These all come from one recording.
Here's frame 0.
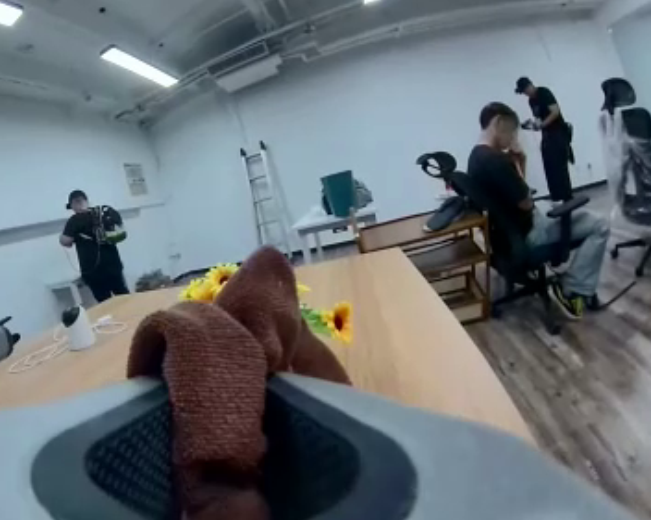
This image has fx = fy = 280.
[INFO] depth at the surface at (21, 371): 0.4 m
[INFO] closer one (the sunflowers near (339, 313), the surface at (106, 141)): the sunflowers near (339, 313)
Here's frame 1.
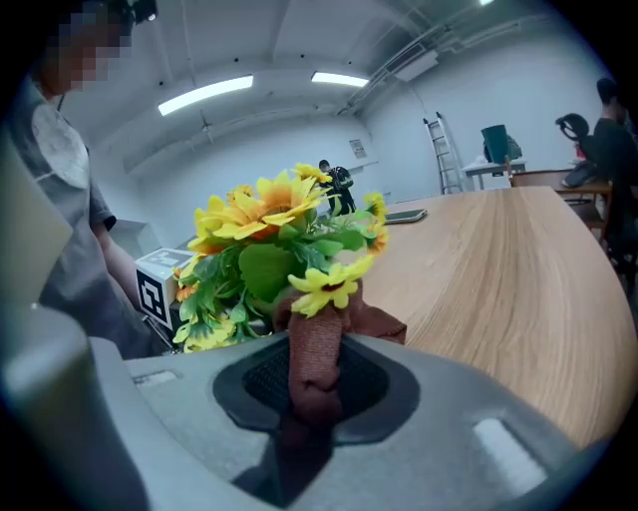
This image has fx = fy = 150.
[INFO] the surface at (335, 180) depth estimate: 2.5 m
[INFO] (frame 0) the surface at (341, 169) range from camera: 4.0 m
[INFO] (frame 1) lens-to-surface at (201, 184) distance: 2.3 m
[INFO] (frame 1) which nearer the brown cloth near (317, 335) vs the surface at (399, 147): the brown cloth near (317, 335)
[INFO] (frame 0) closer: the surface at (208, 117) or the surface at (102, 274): the surface at (102, 274)
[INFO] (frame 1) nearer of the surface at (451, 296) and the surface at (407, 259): the surface at (451, 296)
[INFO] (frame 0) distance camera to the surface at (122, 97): 2.9 m
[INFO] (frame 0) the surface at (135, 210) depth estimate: 3.6 m
